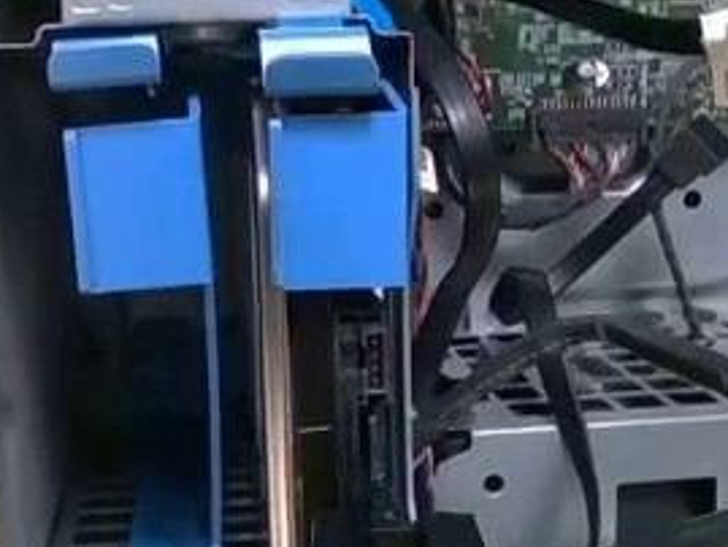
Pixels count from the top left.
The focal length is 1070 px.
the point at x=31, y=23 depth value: 0.186m
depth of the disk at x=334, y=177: 0.167m
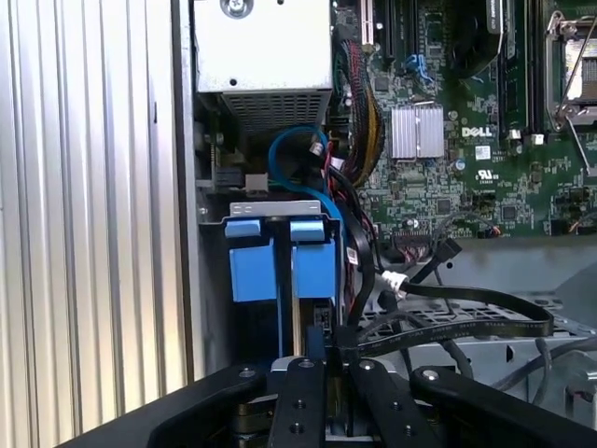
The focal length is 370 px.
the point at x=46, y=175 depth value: 0.326m
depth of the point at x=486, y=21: 0.241m
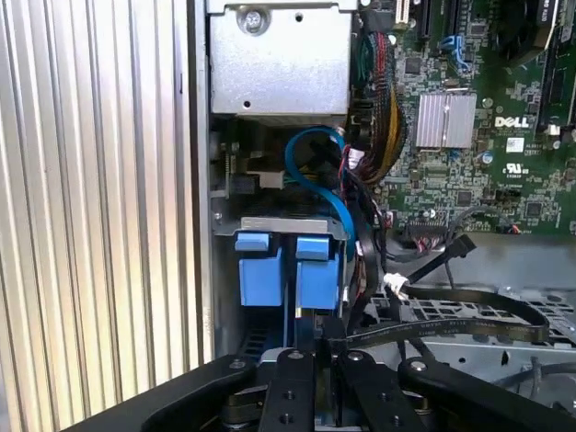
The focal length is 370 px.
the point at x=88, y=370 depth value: 0.387m
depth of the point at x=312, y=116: 0.166m
